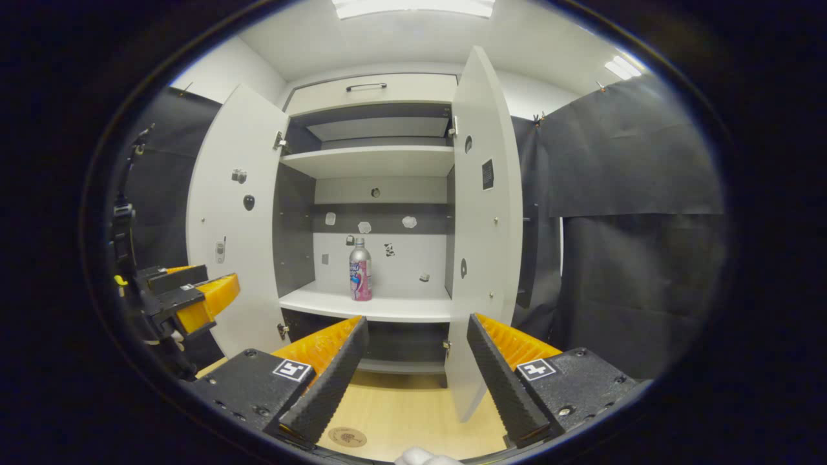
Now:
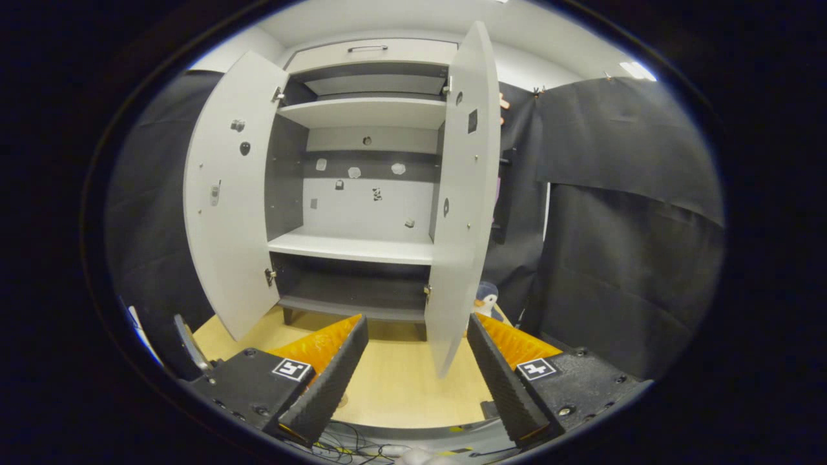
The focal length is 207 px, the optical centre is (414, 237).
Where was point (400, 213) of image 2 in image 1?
[414, 268]
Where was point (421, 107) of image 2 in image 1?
[428, 154]
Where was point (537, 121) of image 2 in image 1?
[542, 152]
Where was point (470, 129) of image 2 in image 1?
[486, 183]
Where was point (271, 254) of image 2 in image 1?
[283, 311]
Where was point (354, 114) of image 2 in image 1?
[360, 165]
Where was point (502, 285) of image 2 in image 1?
[523, 326]
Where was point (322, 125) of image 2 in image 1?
[329, 176]
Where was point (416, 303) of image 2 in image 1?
[435, 357]
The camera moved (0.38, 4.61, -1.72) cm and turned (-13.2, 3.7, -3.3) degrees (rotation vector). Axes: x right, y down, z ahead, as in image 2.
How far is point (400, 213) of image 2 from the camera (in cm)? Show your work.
In image 1: (414, 268)
Lens distortion: small
Without the rotation = (414, 268) rotated by (13.2, -3.7, 3.3) degrees = (400, 220)
Disparity in y = 220 - 213 = 7 px, too small to triangulate
Depth by eye: about 73.9 cm
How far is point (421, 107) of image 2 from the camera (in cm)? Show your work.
In image 1: (428, 154)
Lens distortion: too large to triangulate
Depth by eye: about 44.7 cm
